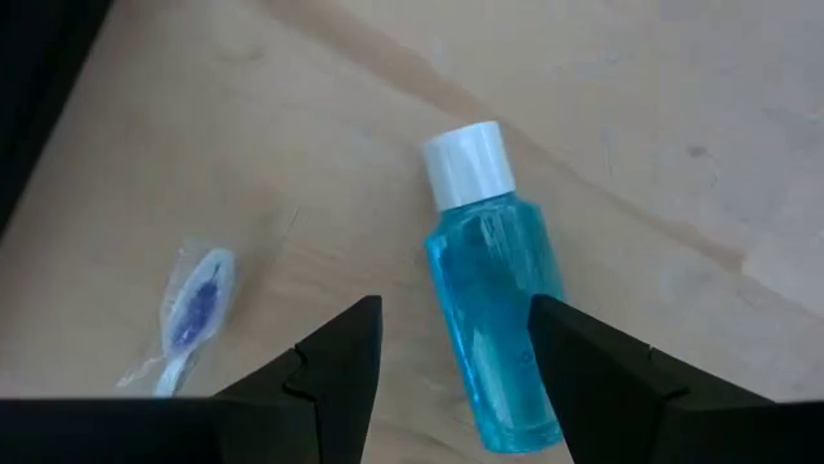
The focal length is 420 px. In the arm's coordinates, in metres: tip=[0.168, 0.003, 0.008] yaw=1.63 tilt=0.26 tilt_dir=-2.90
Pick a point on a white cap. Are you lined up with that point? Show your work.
White cap: pixel (465, 154)
Going straight down, the gripper lands at: (452, 299)
Error right in the image ≈ 0.003 m
Error up in the image ≈ 0.042 m
Image right, in the arm's axes = (cos(yaw), sin(yaw)) = (cos(1.63), sin(1.63)) = (-0.059, 0.998)
Image up, in the arm's axes = (-sin(yaw), cos(yaw)) = (-0.998, -0.059)
Move = error right × image right + error up × image up = 0.003 × (-0.059, 0.998) + 0.042 × (-0.998, -0.059) = (-0.042, 0.001) m
Goal = tip + move = (0.168, 0.003) + (-0.042, 0.001) = (0.126, 0.004) m
Length of the move = √((-0.042)² + 0.001²) = 0.042 m
Lined up (within 0.02 m)? 0.042 ≥ 0.02, so no
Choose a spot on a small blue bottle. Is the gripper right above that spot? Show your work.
Small blue bottle: pixel (487, 244)
Going straight down, the gripper lands at: (452, 299)
Error right in the image ≈ 0.010 m
Error up in the image ≈ 0.016 m
Image right, in the arm's axes = (cos(yaw), sin(yaw)) = (cos(1.63), sin(1.63)) = (-0.059, 0.998)
Image up, in the arm's axes = (-sin(yaw), cos(yaw)) = (-0.998, -0.059)
Move = error right × image right + error up × image up = 0.010 × (-0.059, 0.998) + 0.016 × (-0.998, -0.059) = (-0.017, 0.009) m
Goal = tip + move = (0.168, 0.003) + (-0.017, 0.009) = (0.151, 0.012) m
Length of the move = √((-0.017)² + 0.009²) = 0.019 m
Lined up (within 0.02 m)? 0.019 < 0.02, so yes
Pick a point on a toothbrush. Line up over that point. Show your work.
Toothbrush: pixel (193, 324)
Going straight down, the gripper lands at: (452, 299)
Error right in the image ≈ -0.084 m
Error up in the image ≈ -0.011 m
Image right, in the arm's axes = (cos(yaw), sin(yaw)) = (cos(1.63), sin(1.63)) = (-0.059, 0.998)
Image up, in the arm's axes = (-sin(yaw), cos(yaw)) = (-0.998, -0.059)
Move = error right × image right + error up × image up = -0.084 × (-0.059, 0.998) + (-0.011) × (-0.998, -0.059) = (0.016, -0.083) m
Goal = tip + move = (0.168, 0.003) + (0.016, -0.083) = (0.184, -0.080) m
Length of the move = √(0.016² + (-0.083)²) = 0.085 m
Lined up already (within 0.02 m)? 0.085 ≥ 0.02, so no
